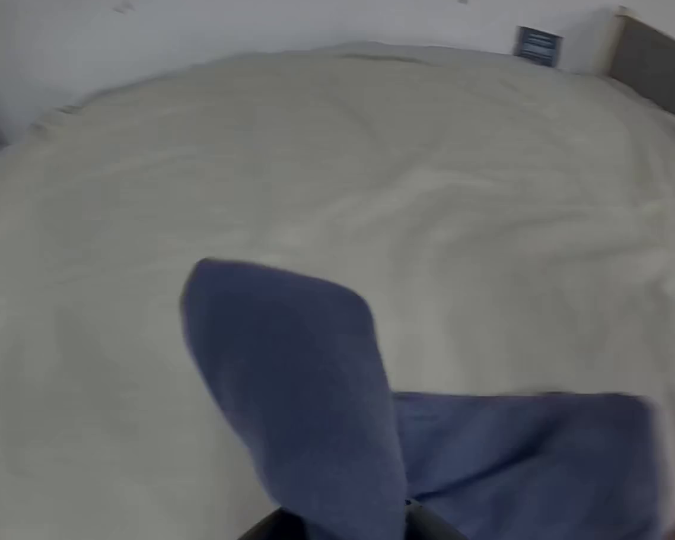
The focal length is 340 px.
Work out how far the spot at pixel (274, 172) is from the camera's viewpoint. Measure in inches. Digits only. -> 14.6
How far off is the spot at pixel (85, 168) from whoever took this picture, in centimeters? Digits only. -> 43.6
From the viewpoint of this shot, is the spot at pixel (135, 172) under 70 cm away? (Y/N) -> Y
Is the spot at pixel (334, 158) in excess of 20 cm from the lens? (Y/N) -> Y
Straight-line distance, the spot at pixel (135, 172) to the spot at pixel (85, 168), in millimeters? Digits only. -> 138
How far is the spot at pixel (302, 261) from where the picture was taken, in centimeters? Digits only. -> 28.5
